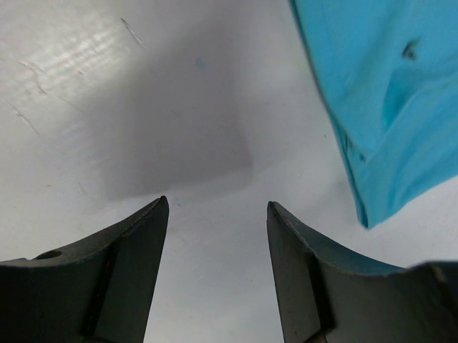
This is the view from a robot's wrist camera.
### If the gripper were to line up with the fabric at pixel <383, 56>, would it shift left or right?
Right.

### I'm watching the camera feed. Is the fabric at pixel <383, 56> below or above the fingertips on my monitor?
Above.

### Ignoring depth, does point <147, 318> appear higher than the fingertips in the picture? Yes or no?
No.

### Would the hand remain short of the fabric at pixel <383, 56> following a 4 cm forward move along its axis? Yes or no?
Yes.

